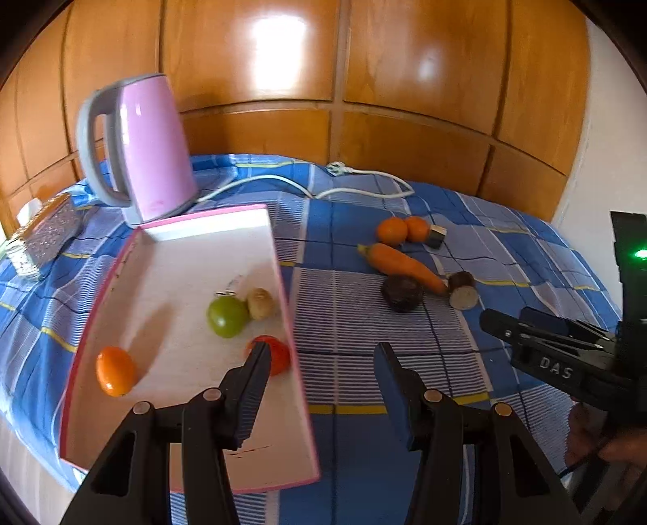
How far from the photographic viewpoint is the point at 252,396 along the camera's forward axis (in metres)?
0.08

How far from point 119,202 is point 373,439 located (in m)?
0.40

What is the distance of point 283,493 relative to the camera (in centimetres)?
10.7

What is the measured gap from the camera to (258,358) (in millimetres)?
99

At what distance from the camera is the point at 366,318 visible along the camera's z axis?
0.22 meters

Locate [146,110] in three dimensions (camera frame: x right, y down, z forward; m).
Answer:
(-0.235, -0.231, 0.212)

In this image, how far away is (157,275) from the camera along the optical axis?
0.23 metres

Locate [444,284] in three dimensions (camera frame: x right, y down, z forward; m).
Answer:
(0.132, 0.004, 0.245)

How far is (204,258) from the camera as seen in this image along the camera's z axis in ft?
0.85

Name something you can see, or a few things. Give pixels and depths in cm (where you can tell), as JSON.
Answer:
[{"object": "kiwi", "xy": [259, 303], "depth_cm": 18.7}, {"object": "orange fruit", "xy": [115, 371], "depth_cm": 12.3}, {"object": "green fruit", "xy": [227, 317], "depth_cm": 16.9}, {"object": "patterned box", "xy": [48, 234]}, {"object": "red tomato", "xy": [279, 353], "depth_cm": 15.8}, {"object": "pink kettle", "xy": [141, 149], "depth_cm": 23.8}]

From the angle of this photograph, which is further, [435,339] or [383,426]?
[435,339]

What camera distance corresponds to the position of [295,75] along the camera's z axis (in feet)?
1.16

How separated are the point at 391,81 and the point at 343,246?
14.67 inches

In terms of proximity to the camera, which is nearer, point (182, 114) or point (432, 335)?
point (432, 335)

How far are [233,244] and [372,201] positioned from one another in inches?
9.19

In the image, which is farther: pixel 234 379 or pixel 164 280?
pixel 164 280

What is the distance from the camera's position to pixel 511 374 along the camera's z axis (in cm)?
16.8

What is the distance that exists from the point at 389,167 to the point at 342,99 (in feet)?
0.60
